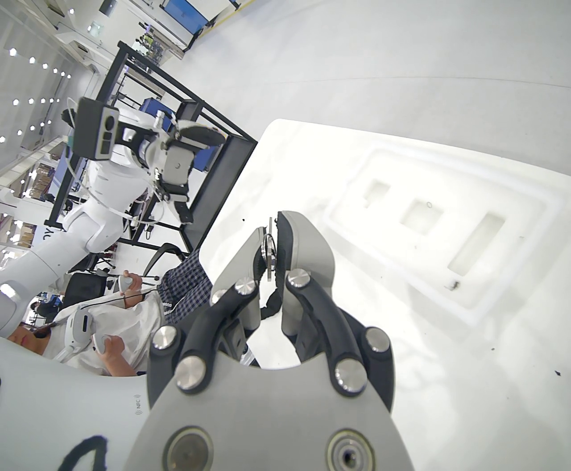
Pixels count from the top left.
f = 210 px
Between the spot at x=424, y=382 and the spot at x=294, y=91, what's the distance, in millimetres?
2143 millimetres

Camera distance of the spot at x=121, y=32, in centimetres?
401.6 centimetres

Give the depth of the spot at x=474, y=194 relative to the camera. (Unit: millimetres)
302 millimetres

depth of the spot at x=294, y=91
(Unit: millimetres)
1883 millimetres

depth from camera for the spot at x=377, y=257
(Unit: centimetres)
36.4 centimetres

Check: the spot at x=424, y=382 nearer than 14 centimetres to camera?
nope

